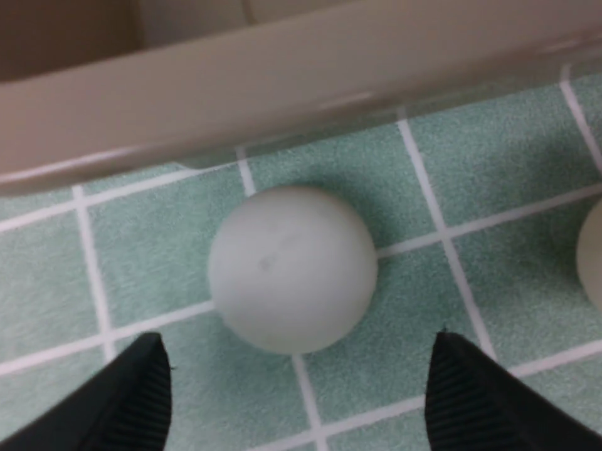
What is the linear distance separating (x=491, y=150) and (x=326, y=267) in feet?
0.228

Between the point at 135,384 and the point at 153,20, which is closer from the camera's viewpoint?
the point at 135,384

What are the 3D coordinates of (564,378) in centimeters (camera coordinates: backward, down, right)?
(-14.2, 3.8, 6.6)

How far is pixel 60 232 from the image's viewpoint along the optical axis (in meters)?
0.160

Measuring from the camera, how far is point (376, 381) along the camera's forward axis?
0.474ft

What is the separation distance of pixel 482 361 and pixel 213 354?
0.073m

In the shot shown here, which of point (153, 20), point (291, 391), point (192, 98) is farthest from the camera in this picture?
point (153, 20)

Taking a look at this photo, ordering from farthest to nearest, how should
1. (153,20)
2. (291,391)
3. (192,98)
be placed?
(153,20), (291,391), (192,98)

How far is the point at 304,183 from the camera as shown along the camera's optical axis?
0.160 metres

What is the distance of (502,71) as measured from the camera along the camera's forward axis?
0.075 metres

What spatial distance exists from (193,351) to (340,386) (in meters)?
0.039

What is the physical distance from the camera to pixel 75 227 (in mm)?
160

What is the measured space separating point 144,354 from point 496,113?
11.8cm

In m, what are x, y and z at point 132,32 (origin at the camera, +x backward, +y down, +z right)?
(-0.171, -0.058, -0.051)

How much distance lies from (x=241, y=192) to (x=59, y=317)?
2.37 inches

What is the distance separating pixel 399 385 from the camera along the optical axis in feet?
0.472

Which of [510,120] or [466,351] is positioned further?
[510,120]

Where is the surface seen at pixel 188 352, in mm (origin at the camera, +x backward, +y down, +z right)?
(-149, 34, -30)

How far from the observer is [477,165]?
0.524 ft

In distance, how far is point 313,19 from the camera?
7.5 cm

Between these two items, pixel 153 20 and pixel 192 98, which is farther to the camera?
pixel 153 20

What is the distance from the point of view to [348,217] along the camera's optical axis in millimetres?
128

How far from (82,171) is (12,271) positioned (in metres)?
0.103
